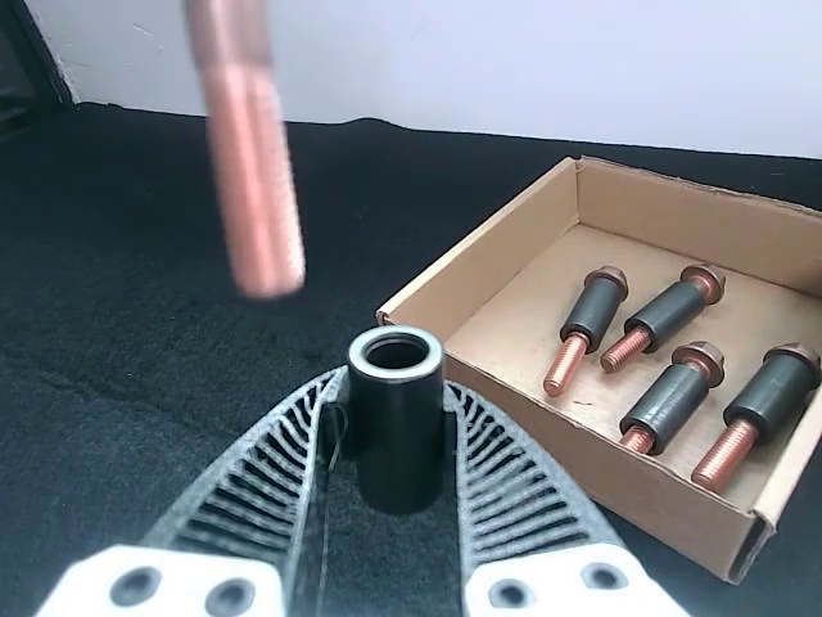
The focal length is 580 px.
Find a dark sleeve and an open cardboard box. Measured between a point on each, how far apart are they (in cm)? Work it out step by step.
Dark sleeve: at (396, 426), depth ≈ 11.4 cm
Open cardboard box: at (475, 257), depth ≈ 27.3 cm
Offset across the image ≈ 5.7 cm
Depth offset = 27.3 − 11.4 = 15.9 cm
Total distance = √(offset across the image² + depth offset²) = √(5.7² + 15.9²) = 16.9 cm
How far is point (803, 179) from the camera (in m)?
0.34
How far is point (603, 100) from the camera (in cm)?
38.4
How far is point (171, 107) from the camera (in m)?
0.56
